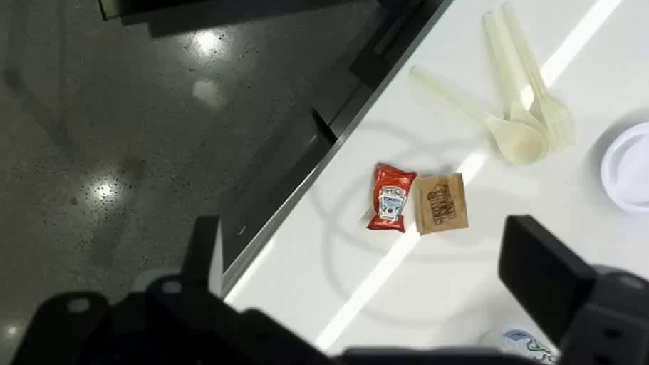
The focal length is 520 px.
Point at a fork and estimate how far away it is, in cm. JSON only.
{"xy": [556, 119], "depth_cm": 48.8}
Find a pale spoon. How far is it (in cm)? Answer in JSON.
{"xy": [518, 141], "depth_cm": 49.5}
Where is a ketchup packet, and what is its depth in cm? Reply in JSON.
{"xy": [392, 197], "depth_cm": 51.1}
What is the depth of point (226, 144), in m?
1.379
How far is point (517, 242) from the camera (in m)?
0.152
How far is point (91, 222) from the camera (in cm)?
143.4
